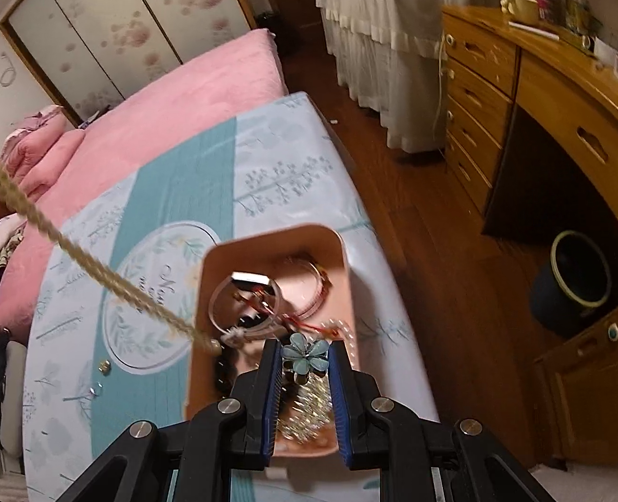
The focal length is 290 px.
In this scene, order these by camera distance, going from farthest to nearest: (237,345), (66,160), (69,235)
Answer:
(66,160) > (69,235) > (237,345)

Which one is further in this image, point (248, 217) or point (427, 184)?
point (427, 184)

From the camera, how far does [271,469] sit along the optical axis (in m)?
0.156

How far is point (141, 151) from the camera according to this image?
2.897 feet

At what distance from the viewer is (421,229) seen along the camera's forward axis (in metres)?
1.026

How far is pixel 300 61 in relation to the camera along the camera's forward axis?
229.0 centimetres

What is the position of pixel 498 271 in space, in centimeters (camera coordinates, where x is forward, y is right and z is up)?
(85.7, 65.6, -5.5)

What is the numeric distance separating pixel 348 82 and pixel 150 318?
176.3cm

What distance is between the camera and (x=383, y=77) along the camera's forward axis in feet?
3.504

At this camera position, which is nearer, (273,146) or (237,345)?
(237,345)

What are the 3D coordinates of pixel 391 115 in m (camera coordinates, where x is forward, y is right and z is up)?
(1.084, 0.339, 0.569)

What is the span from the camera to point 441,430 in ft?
0.211

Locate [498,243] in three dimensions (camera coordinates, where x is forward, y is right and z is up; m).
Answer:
(0.911, 0.695, 0.045)

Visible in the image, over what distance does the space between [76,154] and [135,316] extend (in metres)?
1.844

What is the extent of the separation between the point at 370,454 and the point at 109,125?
2020mm

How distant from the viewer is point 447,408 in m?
0.671

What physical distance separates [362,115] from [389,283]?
1.529m

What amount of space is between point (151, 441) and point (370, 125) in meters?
1.617

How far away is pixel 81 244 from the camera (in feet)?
1.475

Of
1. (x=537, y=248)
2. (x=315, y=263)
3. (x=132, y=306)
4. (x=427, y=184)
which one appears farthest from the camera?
(x=427, y=184)

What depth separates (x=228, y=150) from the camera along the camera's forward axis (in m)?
0.435

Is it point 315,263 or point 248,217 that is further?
point 248,217

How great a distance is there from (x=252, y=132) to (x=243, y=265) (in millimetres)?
268
